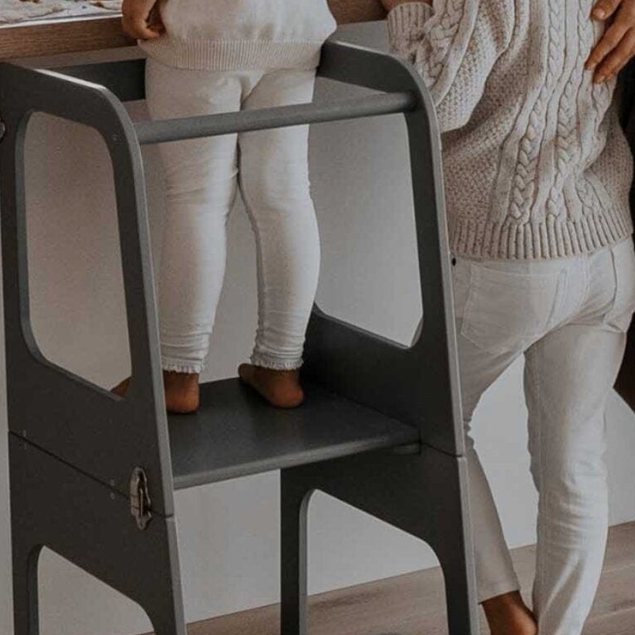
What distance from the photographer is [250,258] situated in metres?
2.62

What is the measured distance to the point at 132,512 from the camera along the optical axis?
2.03 metres

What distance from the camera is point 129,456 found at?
6.65 feet

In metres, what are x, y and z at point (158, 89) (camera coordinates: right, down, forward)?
(-0.17, -0.25, 2.19)

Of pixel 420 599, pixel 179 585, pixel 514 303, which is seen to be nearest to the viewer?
pixel 179 585

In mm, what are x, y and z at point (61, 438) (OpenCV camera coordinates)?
(-272, 129, 2163)

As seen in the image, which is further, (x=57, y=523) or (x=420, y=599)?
(x=420, y=599)

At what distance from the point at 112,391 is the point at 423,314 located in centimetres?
36

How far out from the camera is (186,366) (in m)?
2.22

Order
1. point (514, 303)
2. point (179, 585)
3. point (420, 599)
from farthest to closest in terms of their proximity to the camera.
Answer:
point (420, 599) → point (514, 303) → point (179, 585)

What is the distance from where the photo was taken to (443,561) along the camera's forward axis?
220 cm

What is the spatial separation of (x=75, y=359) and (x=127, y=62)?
1.54 ft

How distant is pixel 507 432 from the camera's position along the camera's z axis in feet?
9.50

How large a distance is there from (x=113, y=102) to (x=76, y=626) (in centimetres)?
97

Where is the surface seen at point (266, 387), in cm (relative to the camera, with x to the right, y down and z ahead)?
(-6, 8, 227)

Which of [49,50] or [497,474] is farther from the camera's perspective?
[497,474]

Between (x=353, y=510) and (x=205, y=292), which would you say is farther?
(x=353, y=510)

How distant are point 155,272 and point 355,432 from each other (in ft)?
1.04

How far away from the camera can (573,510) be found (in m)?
2.43

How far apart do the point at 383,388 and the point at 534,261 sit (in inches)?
9.2

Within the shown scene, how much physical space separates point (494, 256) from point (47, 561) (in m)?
0.73

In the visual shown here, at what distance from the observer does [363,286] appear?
2.72 metres

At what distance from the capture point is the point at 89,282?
252 cm
